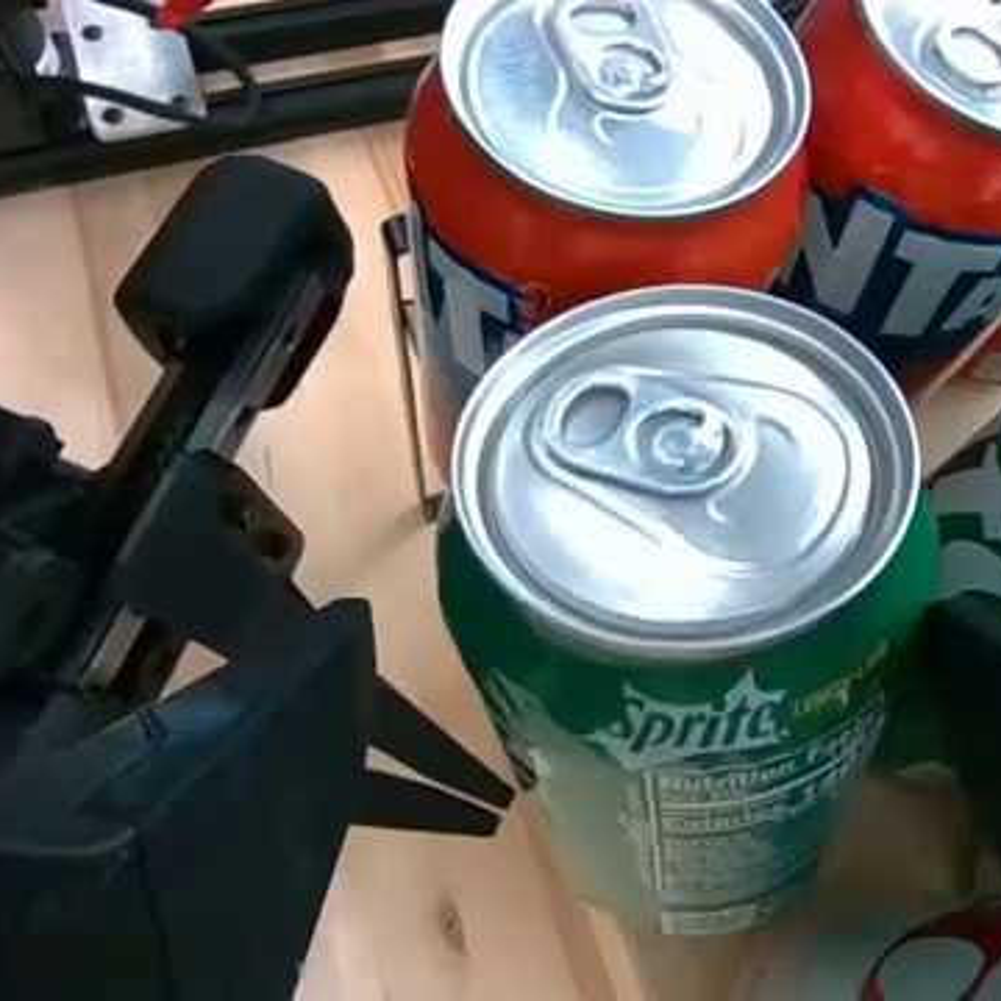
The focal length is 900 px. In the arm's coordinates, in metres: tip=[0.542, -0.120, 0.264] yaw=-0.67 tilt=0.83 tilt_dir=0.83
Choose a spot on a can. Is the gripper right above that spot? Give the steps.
Can: at (679, 599)
Where the gripper would land: (676, 646)
Error right in the image ≈ -0.003 m
Error up in the image ≈ -0.001 m
Image right, in the arm's axes = (cos(yaw), sin(yaw)) = (cos(-0.67), sin(-0.67)) = (0.784, -0.621)
Image up, in the arm's axes = (-sin(yaw), cos(yaw)) = (0.621, 0.784)
Move = error right · image right + error up · image up = -0.003 · (0.784, -0.621) + (-0.001) · (0.621, 0.784) = (-0.003, 0.001) m
Target = tip + move = (0.542, -0.120) + (-0.003, 0.001) = (0.539, -0.119) m
Distance to move = √((-0.003)² + 0.001²) = 0.003 m
Lined up (within 0.02 m)? 0.003 < 0.02, so yes
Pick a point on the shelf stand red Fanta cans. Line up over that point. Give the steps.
Shelf stand red Fanta cans: at (596, 140)
Where the gripper would land: (676, 646)
Error right in the image ≈ -0.011 m
Error up in the image ≈ 0.068 m
Image right, in the arm's axes = (cos(yaw), sin(yaw)) = (cos(-0.67), sin(-0.67)) = (0.784, -0.621)
Image up, in the arm's axes = (-sin(yaw), cos(yaw)) = (0.621, 0.784)
Move = error right · image right + error up · image up = -0.011 · (0.784, -0.621) + 0.068 · (0.621, 0.784) = (0.034, 0.060) m
Target = tip + move = (0.542, -0.120) + (0.034, 0.060) = (0.576, -0.060) m
Distance to move = √(0.034² + 0.060²) = 0.069 m
Lined up before the move (within 0.02 m)? 0.069 ≥ 0.02, so no
